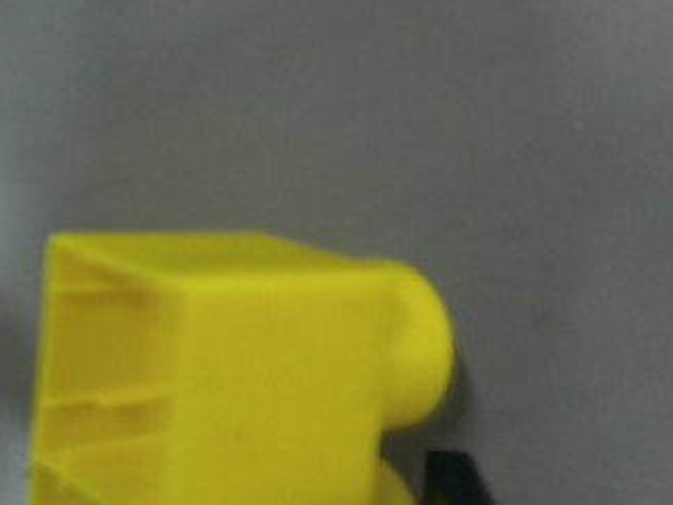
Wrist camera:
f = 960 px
please estimate depth for the point at x=231, y=281
Give it in cm. Answer in a sentence.
From the viewpoint of this photo, the point at x=231, y=281 is 11.9 centimetres away.
please estimate depth for the point at x=298, y=104
Give it in cm. Answer in a sentence.
From the viewpoint of this photo, the point at x=298, y=104 is 16.1 centimetres away.
please estimate depth for the point at x=669, y=150
Give it in cm. Answer in a sentence.
From the viewpoint of this photo, the point at x=669, y=150 is 16.9 centimetres away.
please estimate depth for the point at x=580, y=144
Give it in cm. Answer in a sentence.
From the viewpoint of this photo, the point at x=580, y=144 is 16.7 centimetres away.
please estimate depth for the point at x=23, y=339
Give it in cm. Answer in a sentence.
From the viewpoint of this photo, the point at x=23, y=339 is 16.3 centimetres away.
